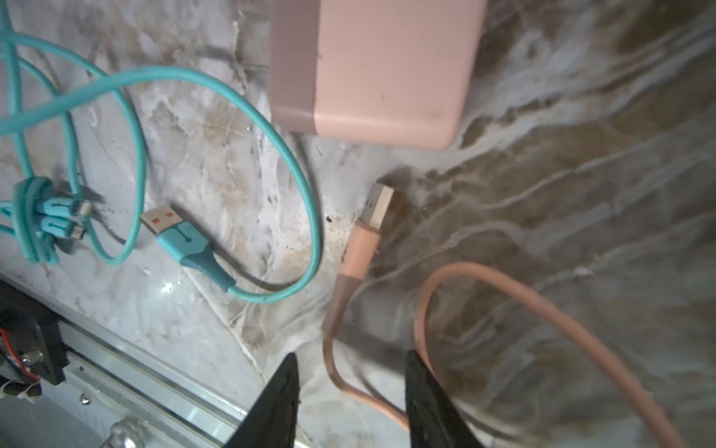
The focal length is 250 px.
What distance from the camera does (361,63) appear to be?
0.174 feet

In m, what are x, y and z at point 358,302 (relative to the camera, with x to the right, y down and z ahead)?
(0.002, 0.029, 0.100)

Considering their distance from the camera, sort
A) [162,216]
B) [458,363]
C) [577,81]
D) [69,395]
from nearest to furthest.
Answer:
[577,81] < [458,363] < [162,216] < [69,395]

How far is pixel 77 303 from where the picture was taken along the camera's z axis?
0.18 m

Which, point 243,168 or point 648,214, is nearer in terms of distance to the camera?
point 648,214

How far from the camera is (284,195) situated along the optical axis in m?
0.10

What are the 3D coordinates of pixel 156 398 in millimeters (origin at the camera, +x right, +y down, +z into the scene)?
(-140, 116, 179)

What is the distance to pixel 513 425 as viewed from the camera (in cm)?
9.2

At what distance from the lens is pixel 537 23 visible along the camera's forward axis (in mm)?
61

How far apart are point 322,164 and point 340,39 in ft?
0.14

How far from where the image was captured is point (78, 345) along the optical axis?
19.8cm

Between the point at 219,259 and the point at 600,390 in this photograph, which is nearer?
the point at 600,390

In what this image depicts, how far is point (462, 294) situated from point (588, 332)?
3.6 centimetres

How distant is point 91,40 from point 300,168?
11.3 centimetres

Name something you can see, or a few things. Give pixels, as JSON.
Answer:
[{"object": "pink USB cable", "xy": [358, 248]}]

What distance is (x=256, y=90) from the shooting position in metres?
0.09

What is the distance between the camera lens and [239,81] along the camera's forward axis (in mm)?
92

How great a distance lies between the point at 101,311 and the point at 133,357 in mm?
36
